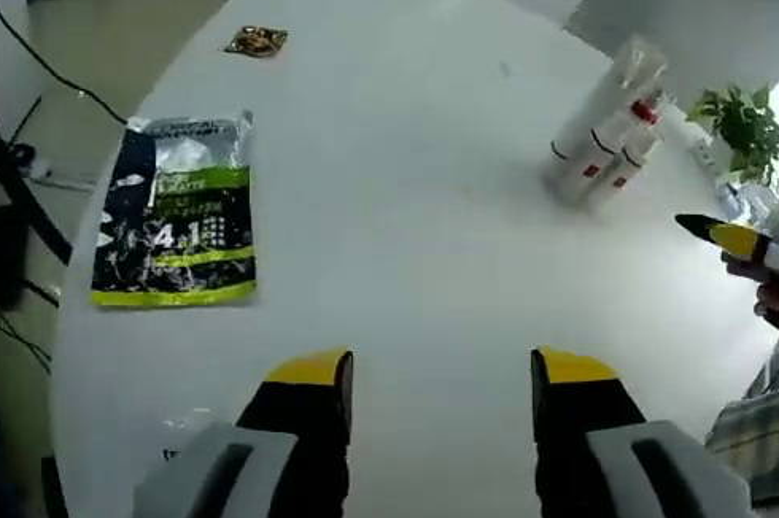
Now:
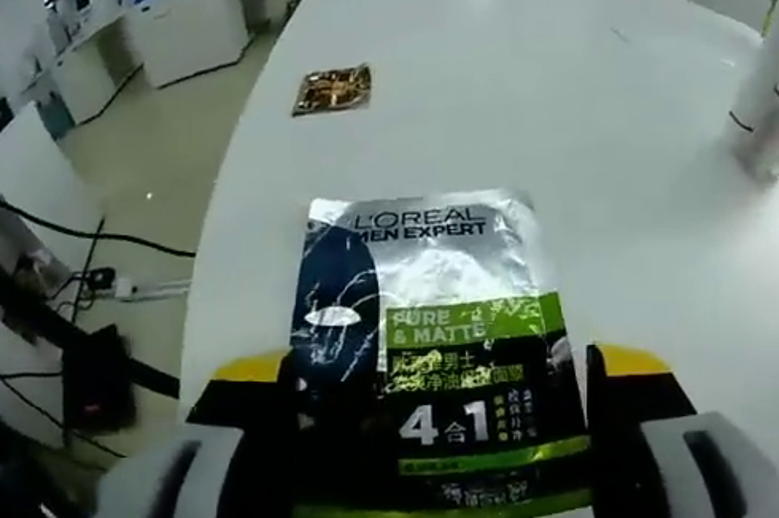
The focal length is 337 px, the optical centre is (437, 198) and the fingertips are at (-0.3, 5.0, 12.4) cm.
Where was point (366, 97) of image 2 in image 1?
[275, 53]
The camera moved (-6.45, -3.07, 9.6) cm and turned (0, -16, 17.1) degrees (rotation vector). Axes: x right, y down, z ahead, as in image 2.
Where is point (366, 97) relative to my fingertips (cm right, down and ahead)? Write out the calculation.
Same point in image 1: (275, 53)
Lens distortion: too large to triangulate
Depth by eye: about 25.0 cm
Right of the camera: about -5.6 cm
Down from the camera: about -7.8 cm
From the fingertips = (right, down, depth) - fingertips = (-5.6, -7.8, 25.0) - (-0.3, 5.0, 12.4) = (-5.3, -12.8, 12.6) cm
Would closing now pinch that exact spot? no
